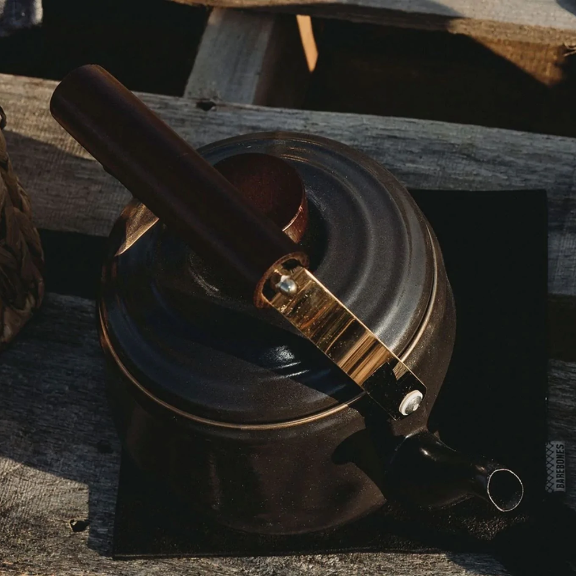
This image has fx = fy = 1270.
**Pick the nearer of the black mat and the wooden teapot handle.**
the wooden teapot handle

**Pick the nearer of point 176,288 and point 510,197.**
point 176,288

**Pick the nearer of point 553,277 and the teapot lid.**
the teapot lid

